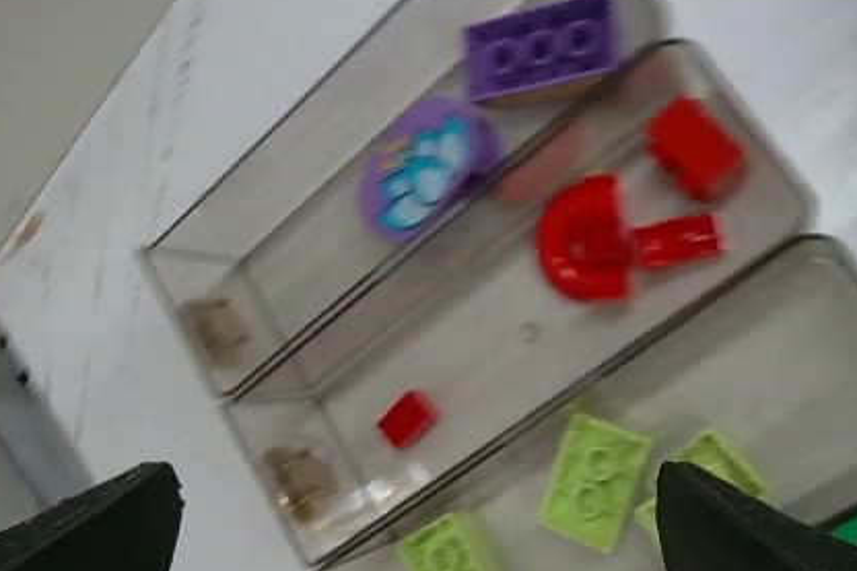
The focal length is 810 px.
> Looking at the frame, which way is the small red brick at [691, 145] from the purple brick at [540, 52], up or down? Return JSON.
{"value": "down"}
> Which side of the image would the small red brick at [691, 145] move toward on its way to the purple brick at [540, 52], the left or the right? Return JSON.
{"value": "left"}
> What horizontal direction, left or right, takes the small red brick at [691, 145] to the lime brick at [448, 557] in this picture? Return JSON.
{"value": "left"}
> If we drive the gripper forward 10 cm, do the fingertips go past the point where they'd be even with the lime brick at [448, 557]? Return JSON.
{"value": true}
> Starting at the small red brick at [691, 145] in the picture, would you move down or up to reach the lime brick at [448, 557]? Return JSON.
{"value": "down"}
